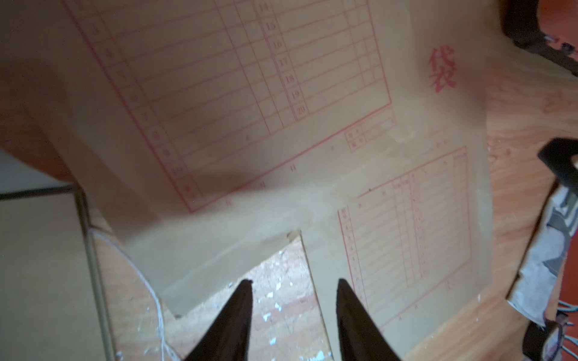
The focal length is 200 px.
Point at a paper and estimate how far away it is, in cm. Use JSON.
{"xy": [231, 115], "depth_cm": 12.4}
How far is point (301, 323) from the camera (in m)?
0.170
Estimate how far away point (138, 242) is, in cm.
11.6
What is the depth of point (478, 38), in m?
0.205
